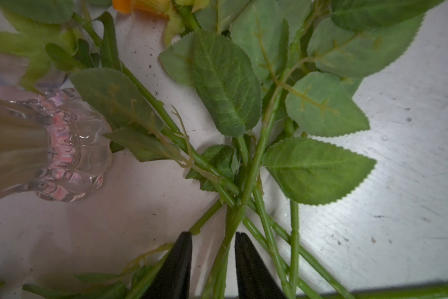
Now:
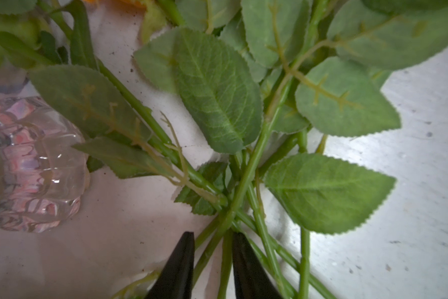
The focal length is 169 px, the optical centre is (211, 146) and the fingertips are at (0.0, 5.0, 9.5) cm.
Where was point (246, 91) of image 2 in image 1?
[248, 82]
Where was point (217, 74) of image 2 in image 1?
[225, 68]
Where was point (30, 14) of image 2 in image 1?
[68, 26]
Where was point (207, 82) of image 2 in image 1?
[217, 74]
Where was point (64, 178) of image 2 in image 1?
[91, 155]
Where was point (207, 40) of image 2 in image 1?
[218, 39]
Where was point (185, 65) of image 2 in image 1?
[199, 60]
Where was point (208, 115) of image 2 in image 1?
[217, 102]
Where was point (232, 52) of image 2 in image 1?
[238, 49]
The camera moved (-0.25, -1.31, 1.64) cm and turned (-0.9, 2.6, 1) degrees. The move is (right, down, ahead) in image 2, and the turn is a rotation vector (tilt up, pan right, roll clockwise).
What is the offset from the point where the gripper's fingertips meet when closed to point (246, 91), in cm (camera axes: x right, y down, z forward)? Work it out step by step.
In image 1: (248, 82)
Lens distortion: small, but non-square pixels can throw off triangulation
Depth ≈ 7.7 cm
Right of the camera = (x − centre x) × depth ÷ focal length = (246 − 211) × 7.7 ÷ 169 = 1.6 cm
Down from the camera = (y − centre y) × depth ÷ focal length = (91 − 146) × 7.7 ÷ 169 = -2.5 cm
Offset = (right, down, depth) − fingertips = (1.6, -2.5, 7.7) − (0.0, 5.0, 9.5) = (1.6, -7.5, -1.8) cm
Between the fingers? no
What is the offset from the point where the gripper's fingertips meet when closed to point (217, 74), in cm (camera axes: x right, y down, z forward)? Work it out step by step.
In image 1: (225, 68)
Lens distortion: small, but non-square pixels can throw off triangulation
Depth ≈ 7.8 cm
Right of the camera ≈ 0.3 cm
Down from the camera ≈ -3.1 cm
Offset = (right, down, depth) − fingertips = (0.3, -3.1, 7.8) − (0.0, 5.0, 9.5) = (0.3, -8.1, -1.7) cm
Between the fingers? no
